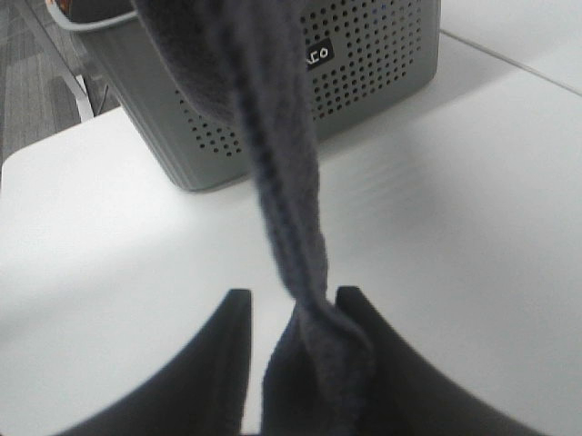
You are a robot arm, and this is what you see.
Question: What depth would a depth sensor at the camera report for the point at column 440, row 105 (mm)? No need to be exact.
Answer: 484 millimeters

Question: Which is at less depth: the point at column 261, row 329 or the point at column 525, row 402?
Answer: the point at column 525, row 402

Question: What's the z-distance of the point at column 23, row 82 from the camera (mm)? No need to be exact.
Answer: 2404 millimeters

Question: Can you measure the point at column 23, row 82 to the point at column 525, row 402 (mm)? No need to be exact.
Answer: 2736 millimeters

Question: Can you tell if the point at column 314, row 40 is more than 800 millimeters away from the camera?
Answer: no

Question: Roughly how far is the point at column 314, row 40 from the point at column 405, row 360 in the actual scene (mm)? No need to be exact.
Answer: 365 millimeters

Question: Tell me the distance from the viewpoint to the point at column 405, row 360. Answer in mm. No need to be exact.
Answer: 82 millimeters

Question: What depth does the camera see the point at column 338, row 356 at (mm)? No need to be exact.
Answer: 89 millimeters

